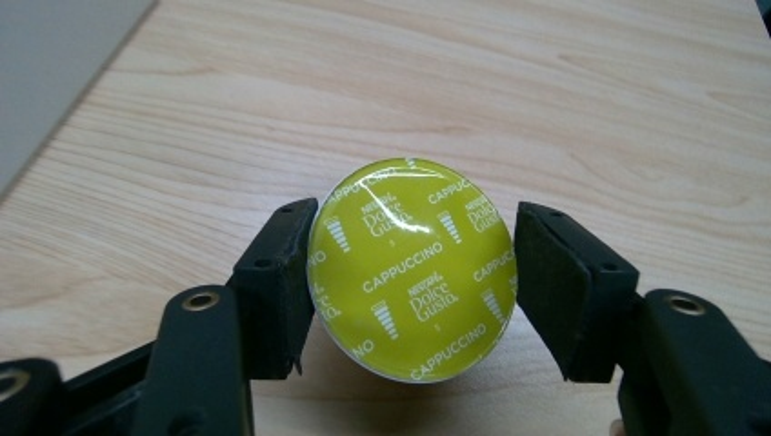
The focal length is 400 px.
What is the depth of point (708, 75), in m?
0.205
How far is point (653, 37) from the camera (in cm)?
21.5
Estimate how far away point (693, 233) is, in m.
0.158
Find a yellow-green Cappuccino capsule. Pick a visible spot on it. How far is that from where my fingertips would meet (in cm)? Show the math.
Where the fingertips would meet: at (415, 248), depth ≈ 11.2 cm
Yellow-green Cappuccino capsule: at (413, 266), depth ≈ 9.1 cm
Forward = object depth - fingertip depth = 9.1 - 11.2 = -2.1 cm
Right of the fingertips ≈ -0.2 cm
Down from the fingertips ≈ 0.3 cm
Total distance = sqrt(forward^2 + right^2 + down^2) = sqrt((-2.1)^2 + (-0.2)^2 + 0.3^2) = 2.1 cm
